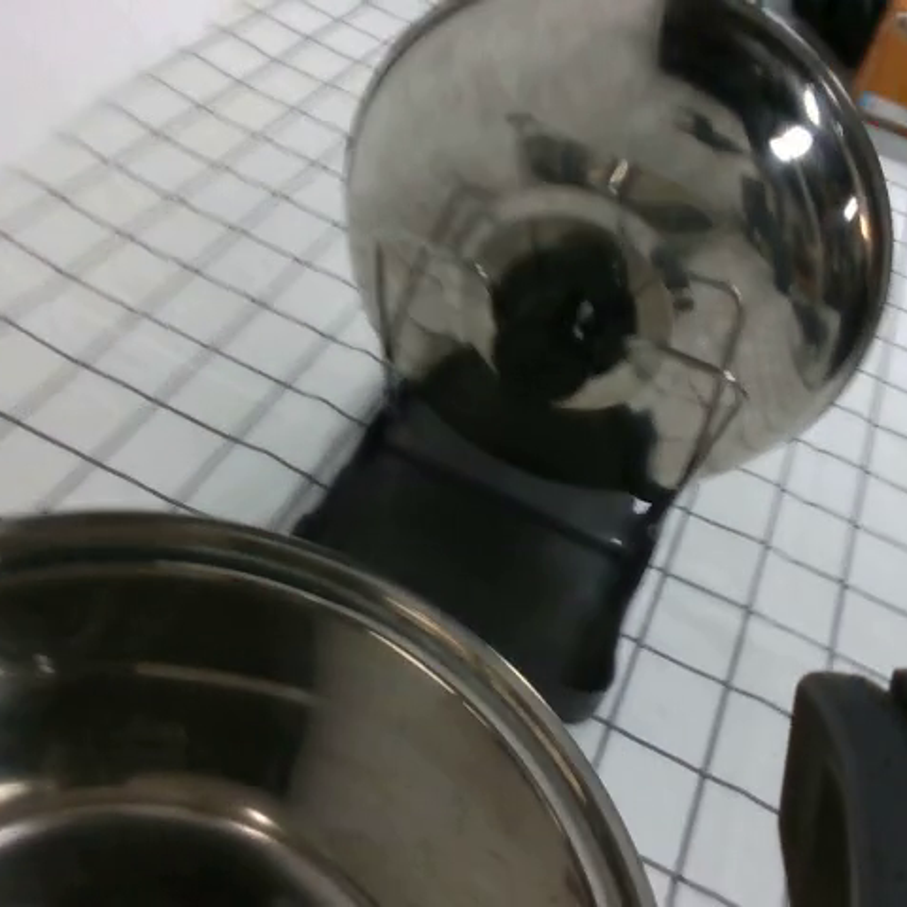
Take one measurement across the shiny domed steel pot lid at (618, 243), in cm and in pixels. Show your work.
Real size ≈ 19.2 cm
Edge pixels: (354, 243), (890, 243)
Apparent size = 890 − 354 = 536 px
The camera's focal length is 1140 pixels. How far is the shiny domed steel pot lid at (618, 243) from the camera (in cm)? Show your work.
Depth = focal length × real size ÷ apparent size = 1140 × 19.2 ÷ 536 = 40.8 cm
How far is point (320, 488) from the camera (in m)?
0.50
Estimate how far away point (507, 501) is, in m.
0.51
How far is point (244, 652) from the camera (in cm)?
33.0
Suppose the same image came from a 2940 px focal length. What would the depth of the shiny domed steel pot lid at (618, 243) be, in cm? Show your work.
Depth = focal length × real size ÷ apparent size = 2940 × 19.2 ÷ 536 = 105.3 cm
